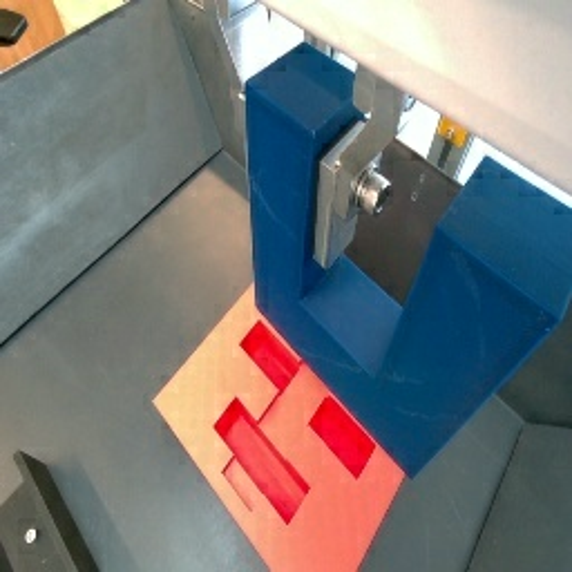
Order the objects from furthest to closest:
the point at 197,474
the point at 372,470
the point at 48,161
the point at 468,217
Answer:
the point at 48,161
the point at 197,474
the point at 372,470
the point at 468,217

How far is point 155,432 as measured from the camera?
1.337 ft

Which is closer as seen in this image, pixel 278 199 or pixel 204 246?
pixel 278 199

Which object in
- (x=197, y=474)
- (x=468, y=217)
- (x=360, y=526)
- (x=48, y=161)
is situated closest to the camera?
(x=468, y=217)

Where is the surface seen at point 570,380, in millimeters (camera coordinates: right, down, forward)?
(287, 70, 340)

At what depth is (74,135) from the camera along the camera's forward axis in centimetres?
49.1

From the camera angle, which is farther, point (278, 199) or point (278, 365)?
point (278, 365)

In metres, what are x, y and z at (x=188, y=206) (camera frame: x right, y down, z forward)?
(-0.144, -0.094, 0.553)

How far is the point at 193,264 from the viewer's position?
506mm

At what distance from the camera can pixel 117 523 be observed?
36.8 cm

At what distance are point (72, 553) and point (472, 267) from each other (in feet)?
1.27

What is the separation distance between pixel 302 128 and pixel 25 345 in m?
0.50

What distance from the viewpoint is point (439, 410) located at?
123mm

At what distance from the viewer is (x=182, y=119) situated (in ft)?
1.86

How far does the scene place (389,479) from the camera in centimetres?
33.6

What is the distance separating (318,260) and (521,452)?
38.4cm

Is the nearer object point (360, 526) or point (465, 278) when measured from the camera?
point (465, 278)

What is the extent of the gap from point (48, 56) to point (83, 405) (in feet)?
1.17

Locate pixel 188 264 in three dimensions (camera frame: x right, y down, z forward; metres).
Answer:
(-0.132, -0.023, 0.506)

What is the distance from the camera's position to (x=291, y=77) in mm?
115

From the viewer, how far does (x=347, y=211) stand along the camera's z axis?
0.12 m

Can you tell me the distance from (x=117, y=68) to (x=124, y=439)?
0.40m

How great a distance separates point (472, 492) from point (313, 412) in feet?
0.62
